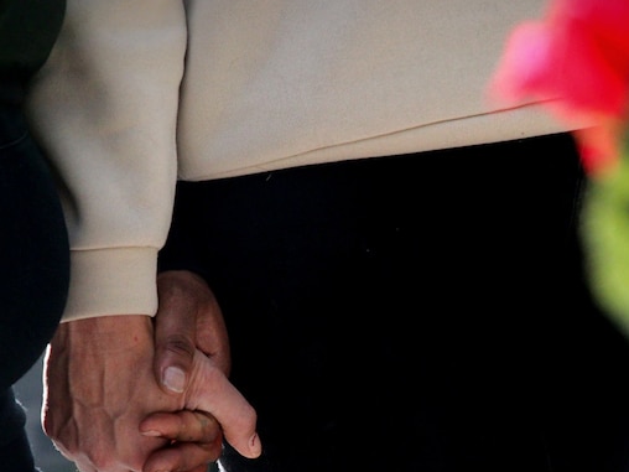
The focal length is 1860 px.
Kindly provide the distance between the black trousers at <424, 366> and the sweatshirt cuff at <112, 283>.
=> Around 1.0 ft
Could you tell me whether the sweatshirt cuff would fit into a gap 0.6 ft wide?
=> Yes
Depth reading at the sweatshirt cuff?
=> Around 5.6 ft
